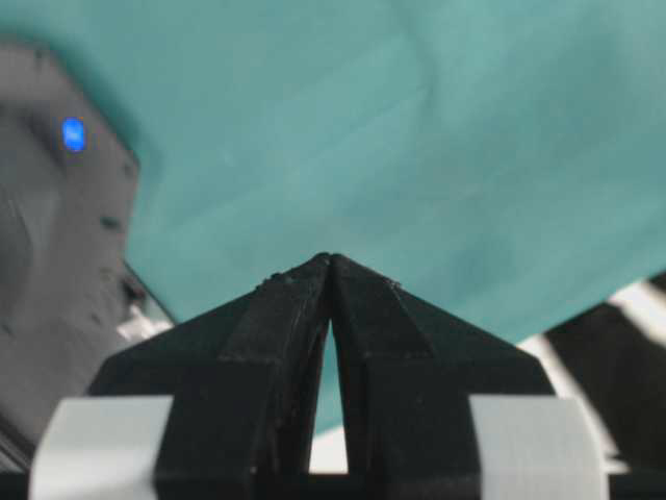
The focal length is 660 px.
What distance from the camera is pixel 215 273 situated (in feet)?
1.51

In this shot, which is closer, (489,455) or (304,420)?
(489,455)

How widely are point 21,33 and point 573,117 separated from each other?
34.6 centimetres

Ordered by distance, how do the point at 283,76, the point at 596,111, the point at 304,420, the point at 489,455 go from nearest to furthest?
the point at 489,455 → the point at 304,420 → the point at 283,76 → the point at 596,111

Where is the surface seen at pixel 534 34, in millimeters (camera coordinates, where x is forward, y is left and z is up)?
(412, -132, 131)

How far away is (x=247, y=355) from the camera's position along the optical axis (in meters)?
0.10

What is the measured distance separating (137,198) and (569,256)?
313mm

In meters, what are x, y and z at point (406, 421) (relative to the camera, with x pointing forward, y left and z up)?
(0.083, -0.011, -0.022)

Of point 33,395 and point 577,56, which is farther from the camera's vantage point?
point 33,395

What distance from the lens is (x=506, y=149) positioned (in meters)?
0.45

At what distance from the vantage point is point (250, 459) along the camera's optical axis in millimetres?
74

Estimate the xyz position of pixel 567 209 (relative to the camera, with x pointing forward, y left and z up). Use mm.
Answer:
(475, -176, 25)

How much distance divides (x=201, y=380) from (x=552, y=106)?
402mm

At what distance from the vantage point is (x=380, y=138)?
430 millimetres

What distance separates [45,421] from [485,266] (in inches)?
13.69

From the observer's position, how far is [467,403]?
0.08 m

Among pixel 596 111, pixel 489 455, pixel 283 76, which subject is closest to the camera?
pixel 489 455

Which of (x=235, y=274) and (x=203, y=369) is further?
(x=235, y=274)

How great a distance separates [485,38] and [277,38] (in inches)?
5.06

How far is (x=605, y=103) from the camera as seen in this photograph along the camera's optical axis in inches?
17.35

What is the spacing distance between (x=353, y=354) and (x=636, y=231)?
44.4cm

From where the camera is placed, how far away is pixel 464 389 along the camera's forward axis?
3.42 inches

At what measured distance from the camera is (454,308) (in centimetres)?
50.2
